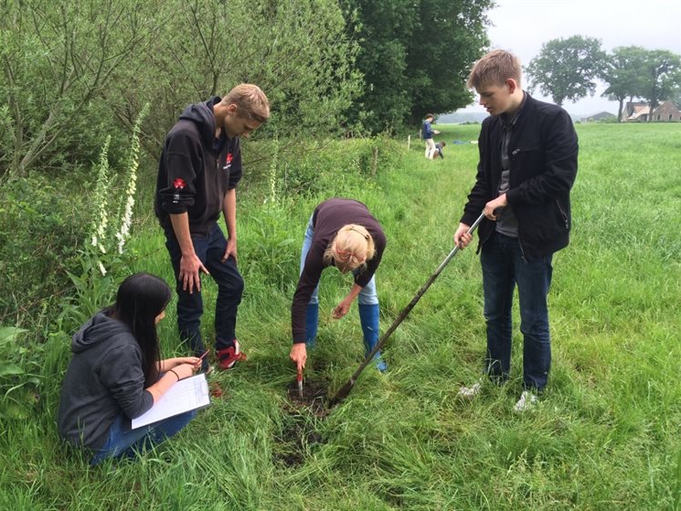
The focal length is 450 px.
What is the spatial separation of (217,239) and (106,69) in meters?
2.93

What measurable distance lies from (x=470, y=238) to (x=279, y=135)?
5364mm

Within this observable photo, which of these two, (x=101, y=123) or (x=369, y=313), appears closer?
(x=369, y=313)

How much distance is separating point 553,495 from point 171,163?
2.62 m

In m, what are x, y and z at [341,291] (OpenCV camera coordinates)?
(0.01, 0.35, 4.47)

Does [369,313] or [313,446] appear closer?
[313,446]

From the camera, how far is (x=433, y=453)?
101 inches

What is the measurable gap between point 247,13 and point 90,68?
2.52 meters

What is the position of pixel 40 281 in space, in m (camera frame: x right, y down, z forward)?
(-1.96, 0.17, 2.97)

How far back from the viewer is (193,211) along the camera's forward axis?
2.80 meters

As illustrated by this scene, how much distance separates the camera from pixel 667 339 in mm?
3447

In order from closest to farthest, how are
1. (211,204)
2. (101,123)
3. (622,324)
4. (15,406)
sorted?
(15,406) < (211,204) < (622,324) < (101,123)

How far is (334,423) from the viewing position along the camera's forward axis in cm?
278

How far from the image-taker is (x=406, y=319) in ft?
13.3

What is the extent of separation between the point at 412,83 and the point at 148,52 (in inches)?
888

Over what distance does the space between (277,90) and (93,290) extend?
486 cm

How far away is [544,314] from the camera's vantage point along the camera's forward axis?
2618 mm

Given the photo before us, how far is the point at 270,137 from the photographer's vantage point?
784 cm

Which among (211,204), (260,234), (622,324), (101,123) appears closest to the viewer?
(211,204)

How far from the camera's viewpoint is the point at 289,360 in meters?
3.34

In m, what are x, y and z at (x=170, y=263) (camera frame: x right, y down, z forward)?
(-1.50, 0.07, 4.01)

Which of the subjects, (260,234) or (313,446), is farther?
(260,234)

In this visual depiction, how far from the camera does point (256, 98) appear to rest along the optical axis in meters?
2.61
